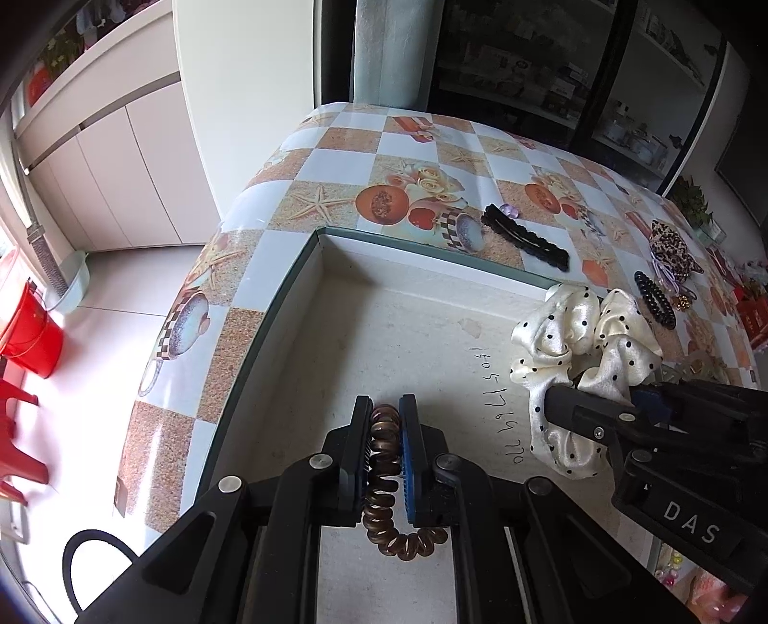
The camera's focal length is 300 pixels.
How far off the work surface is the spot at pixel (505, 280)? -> 33 mm
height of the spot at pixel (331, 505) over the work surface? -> 52 mm
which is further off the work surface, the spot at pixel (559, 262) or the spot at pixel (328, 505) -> the spot at pixel (328, 505)
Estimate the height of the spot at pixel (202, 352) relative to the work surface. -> 0 mm
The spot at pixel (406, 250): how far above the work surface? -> 33 mm
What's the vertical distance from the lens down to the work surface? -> 136 mm
